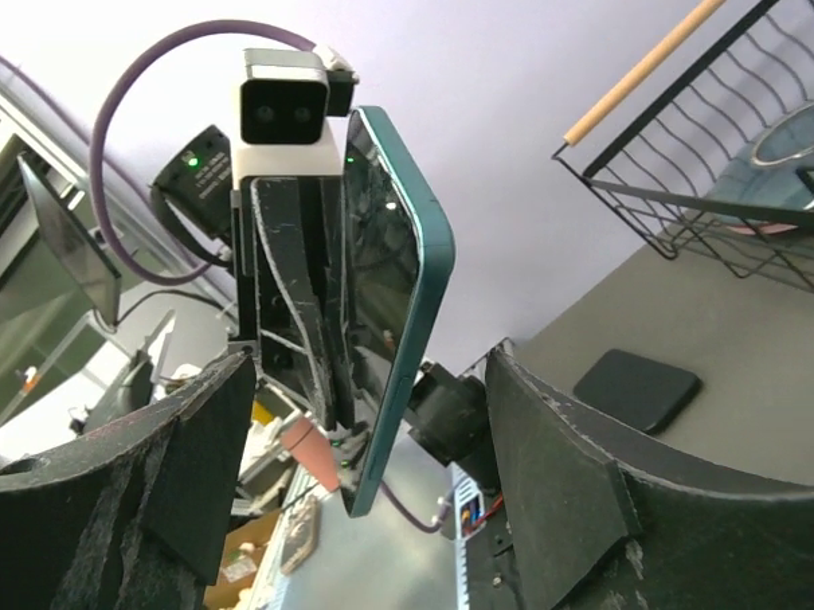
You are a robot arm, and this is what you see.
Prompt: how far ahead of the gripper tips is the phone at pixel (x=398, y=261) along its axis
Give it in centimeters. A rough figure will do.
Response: Approx. 2 cm

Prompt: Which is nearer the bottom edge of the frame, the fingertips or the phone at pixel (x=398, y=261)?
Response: The fingertips

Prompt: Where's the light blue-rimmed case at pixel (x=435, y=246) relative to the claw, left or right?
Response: Right

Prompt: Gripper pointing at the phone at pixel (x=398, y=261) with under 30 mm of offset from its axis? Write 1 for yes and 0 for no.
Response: 1

